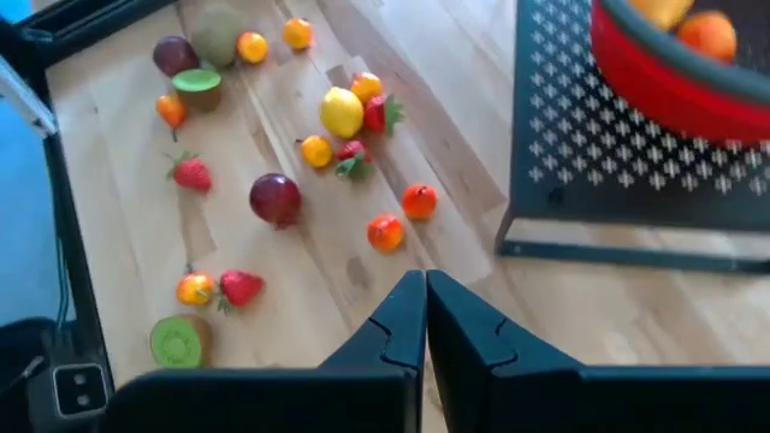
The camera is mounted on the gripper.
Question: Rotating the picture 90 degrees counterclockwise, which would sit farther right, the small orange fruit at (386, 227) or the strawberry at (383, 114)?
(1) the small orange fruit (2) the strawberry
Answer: (1)

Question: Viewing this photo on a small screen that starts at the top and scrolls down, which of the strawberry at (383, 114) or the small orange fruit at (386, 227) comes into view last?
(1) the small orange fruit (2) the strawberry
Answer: (1)

